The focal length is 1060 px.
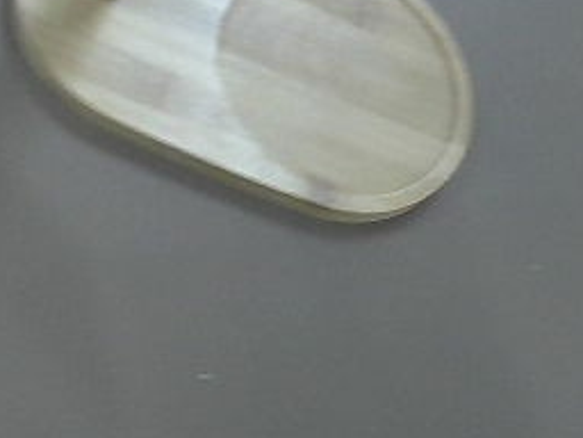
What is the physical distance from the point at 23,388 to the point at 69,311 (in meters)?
0.04

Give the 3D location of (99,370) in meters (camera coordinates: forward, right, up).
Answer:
(0.396, -0.073, -0.057)

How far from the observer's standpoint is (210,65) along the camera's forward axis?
1.515 ft

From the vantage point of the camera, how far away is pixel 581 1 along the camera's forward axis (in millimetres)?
584

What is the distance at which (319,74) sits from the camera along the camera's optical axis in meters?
0.48

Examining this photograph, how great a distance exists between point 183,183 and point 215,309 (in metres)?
0.06

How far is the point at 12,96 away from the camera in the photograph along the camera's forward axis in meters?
0.43

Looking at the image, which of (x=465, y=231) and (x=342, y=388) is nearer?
(x=342, y=388)

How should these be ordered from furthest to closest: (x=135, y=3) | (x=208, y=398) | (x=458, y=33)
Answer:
(x=458, y=33)
(x=135, y=3)
(x=208, y=398)

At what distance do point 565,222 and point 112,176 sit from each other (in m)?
0.22

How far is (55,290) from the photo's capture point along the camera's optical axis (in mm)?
403

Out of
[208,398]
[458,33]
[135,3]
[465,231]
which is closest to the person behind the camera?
[208,398]

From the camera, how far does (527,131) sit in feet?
1.74

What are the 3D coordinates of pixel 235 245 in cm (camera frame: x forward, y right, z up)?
(44.1, -2.3, -1.1)

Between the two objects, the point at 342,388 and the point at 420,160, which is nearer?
the point at 342,388

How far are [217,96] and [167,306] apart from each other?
0.10 m

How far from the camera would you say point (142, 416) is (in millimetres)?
396

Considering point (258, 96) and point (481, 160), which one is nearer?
point (258, 96)

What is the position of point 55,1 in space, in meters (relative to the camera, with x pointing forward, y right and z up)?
(0.443, -0.098, 0.091)

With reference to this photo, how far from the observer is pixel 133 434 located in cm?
39.2

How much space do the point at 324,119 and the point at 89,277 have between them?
13.2 centimetres

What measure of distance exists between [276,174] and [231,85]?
0.04 m

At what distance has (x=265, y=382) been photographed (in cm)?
42.2
